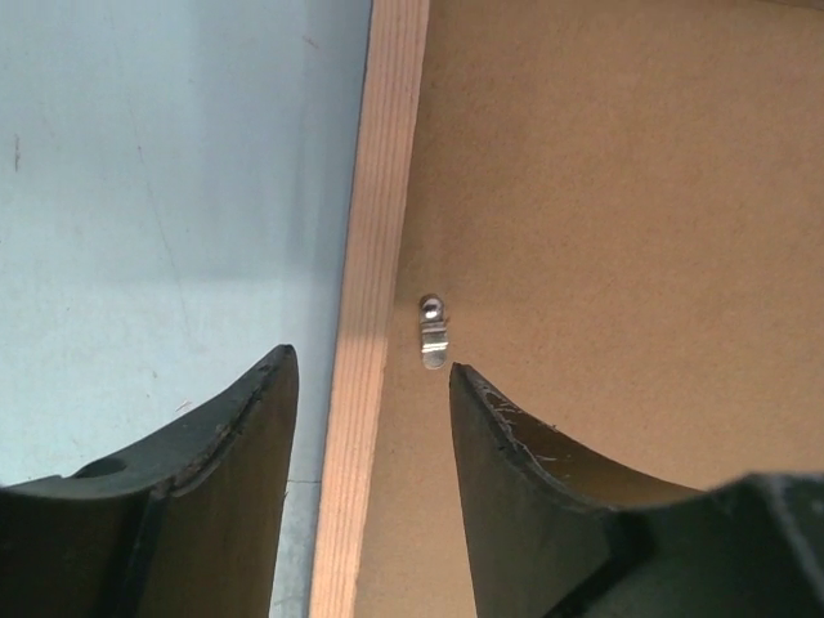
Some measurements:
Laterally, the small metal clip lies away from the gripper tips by 2 cm to the right.
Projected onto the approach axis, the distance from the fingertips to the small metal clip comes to 3 cm.
